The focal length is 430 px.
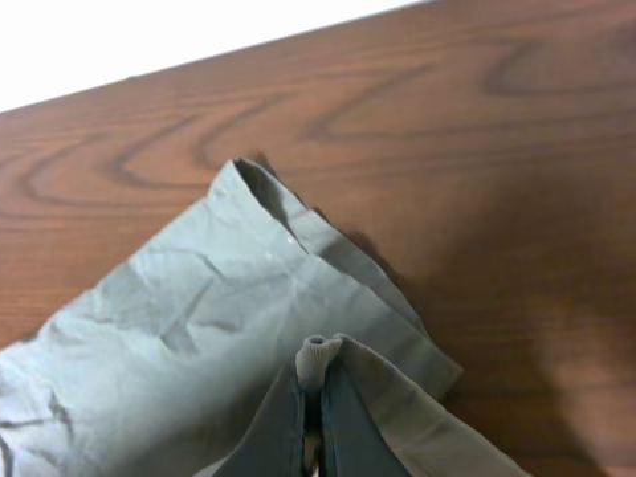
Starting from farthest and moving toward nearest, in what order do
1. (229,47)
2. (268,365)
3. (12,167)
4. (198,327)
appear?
(12,167), (229,47), (198,327), (268,365)

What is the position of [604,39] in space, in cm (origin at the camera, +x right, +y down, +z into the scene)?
(19.4, -13.5, 28.9)

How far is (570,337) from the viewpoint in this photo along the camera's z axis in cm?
24.1

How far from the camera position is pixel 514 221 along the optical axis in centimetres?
27.0

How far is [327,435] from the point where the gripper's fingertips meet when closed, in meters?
0.029

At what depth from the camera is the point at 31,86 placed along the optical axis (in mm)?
437

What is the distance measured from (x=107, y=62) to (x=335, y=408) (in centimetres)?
44.0

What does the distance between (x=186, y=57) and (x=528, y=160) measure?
312 millimetres

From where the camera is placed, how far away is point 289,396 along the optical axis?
7.5cm

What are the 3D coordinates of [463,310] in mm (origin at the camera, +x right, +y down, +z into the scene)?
(88, 44, 262)

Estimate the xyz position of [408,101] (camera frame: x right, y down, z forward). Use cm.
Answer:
(6.8, -10.2, 32.1)

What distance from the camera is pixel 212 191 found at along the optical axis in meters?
0.336

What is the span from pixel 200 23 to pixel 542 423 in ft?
1.258

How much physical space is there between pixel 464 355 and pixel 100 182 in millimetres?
341

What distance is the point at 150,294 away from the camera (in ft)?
1.077

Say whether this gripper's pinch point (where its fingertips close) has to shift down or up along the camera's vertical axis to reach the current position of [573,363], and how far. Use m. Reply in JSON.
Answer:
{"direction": "down", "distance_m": 0.035}

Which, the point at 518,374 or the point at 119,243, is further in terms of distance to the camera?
the point at 119,243

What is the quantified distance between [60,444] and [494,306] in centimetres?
31.6

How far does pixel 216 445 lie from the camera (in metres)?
0.281

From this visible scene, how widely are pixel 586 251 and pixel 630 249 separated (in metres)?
0.022

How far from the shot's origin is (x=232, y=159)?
0.329m

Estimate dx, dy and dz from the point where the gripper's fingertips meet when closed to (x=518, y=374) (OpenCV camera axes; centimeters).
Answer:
(11.4, 4.2, 14.8)

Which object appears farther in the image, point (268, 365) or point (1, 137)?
point (1, 137)

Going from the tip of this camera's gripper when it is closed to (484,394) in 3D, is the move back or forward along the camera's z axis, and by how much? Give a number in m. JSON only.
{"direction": "forward", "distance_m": 0.150}

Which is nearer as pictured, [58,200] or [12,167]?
[58,200]

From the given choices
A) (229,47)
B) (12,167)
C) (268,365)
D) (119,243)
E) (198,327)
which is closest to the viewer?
(268,365)

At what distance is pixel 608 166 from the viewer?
263 millimetres
